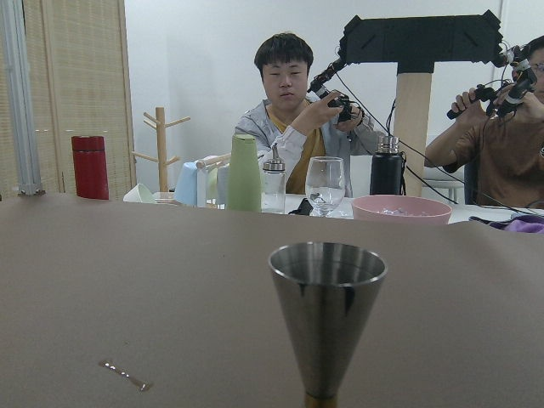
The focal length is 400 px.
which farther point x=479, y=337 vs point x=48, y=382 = point x=479, y=337
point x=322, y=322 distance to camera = 14.4 cm
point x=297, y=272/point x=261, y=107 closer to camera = point x=297, y=272
